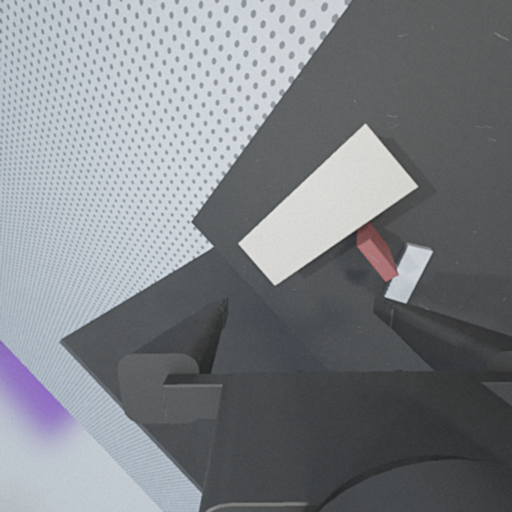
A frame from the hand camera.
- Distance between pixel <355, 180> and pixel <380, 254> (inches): 3 inches
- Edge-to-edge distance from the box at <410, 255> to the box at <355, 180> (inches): 3 inches
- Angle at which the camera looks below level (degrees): 59°
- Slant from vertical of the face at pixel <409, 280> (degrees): 90°
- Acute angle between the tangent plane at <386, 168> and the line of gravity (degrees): 90°
